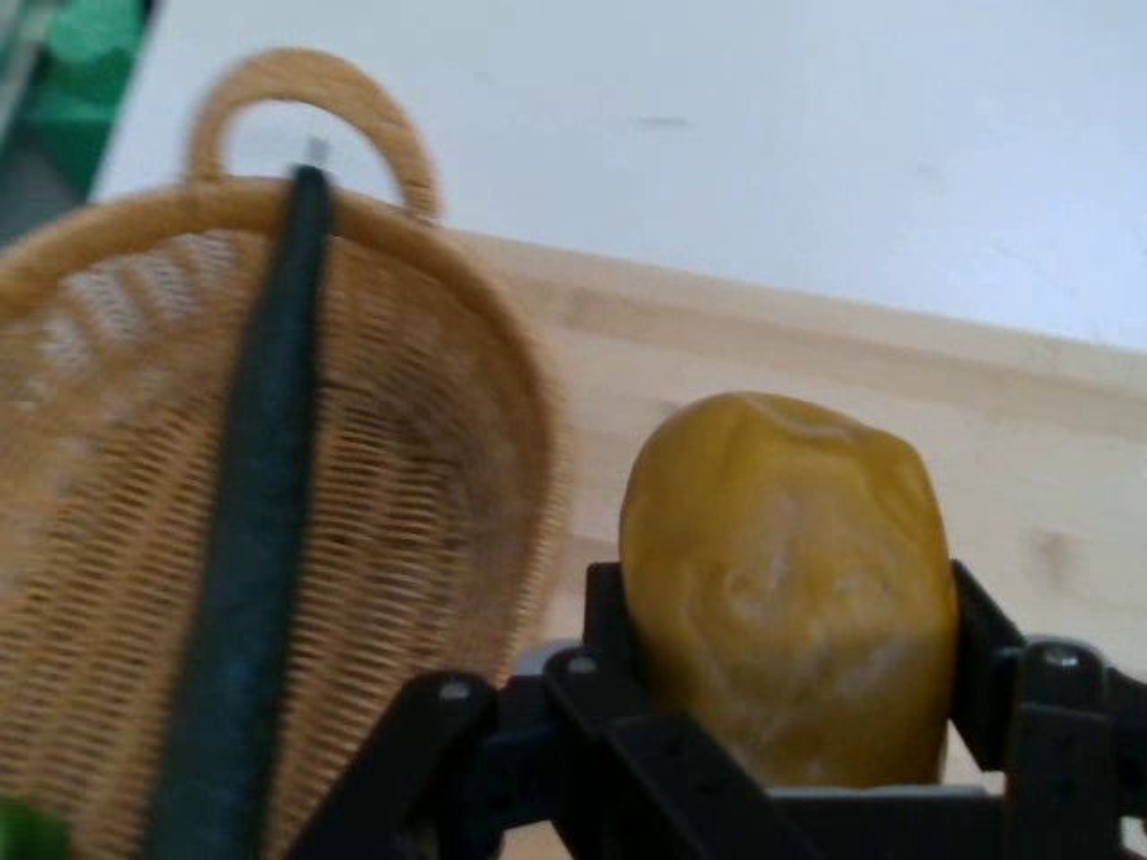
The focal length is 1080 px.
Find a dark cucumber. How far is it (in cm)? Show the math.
Position in the image: (253, 538)
Edges: (211, 510), (305, 525)
Size in the image = sqrt((305 - 211)^2 + (525 - 510)^2) = 95 px
Actual size: about 3.2 cm
Depth = focal length * actual size / size in the image = 1080 * 3.2 / 95 = 36.4 cm
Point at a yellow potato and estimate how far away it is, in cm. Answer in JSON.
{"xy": [785, 584], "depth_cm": 15.0}
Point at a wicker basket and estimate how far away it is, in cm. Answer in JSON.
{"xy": [422, 466], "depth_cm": 44.4}
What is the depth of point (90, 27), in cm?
74.2
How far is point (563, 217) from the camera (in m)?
0.52
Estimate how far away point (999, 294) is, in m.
0.48
